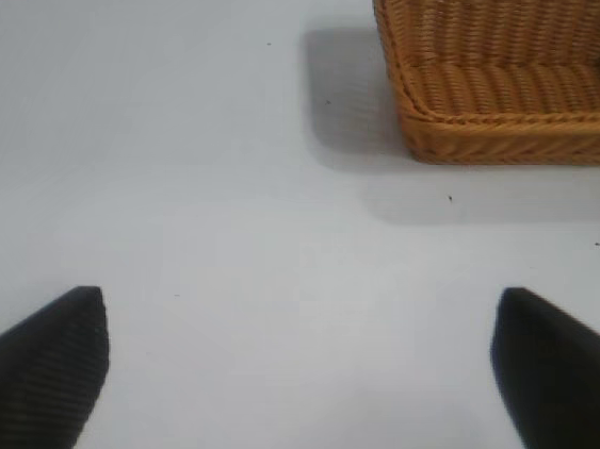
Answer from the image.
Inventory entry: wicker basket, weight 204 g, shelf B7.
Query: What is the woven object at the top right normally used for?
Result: Holding or carrying small items
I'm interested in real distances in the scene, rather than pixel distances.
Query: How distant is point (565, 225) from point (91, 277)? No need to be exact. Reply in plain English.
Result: Around 34 centimeters.
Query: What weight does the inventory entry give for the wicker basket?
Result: The entry gives its weight as 204 g.
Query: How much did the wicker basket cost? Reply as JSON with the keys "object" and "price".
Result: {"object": "wicker basket", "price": "can't tell from the photo"}
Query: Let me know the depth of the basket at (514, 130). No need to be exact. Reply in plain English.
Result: It's roughly 37 centimeters from the lens.
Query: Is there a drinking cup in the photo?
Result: No, there is no drinking cup in view.
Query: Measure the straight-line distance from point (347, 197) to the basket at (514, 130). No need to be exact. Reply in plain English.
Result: About 12 centimeters apart.
